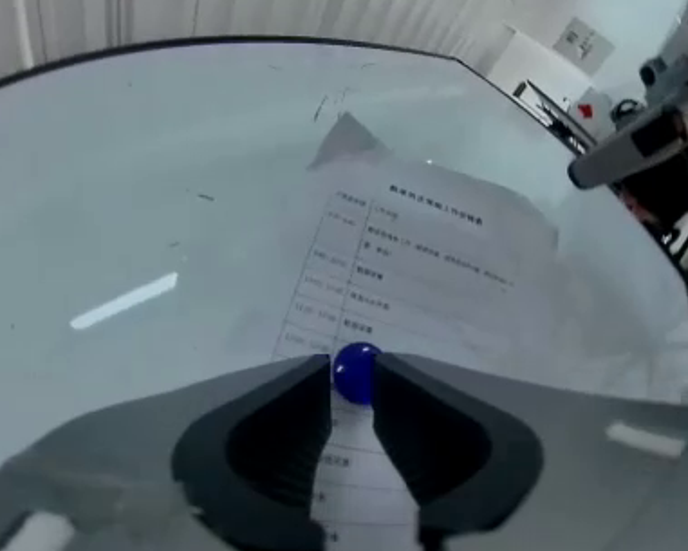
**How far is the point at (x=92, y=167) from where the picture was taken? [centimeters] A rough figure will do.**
About 13 centimeters

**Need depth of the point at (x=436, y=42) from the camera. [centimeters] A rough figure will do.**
About 169 centimeters

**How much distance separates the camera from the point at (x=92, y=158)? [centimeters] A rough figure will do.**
About 13 centimeters

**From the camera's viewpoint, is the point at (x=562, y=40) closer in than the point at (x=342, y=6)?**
No

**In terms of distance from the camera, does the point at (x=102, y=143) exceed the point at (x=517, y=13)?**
No

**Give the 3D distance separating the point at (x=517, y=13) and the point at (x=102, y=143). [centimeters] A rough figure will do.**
About 356 centimeters

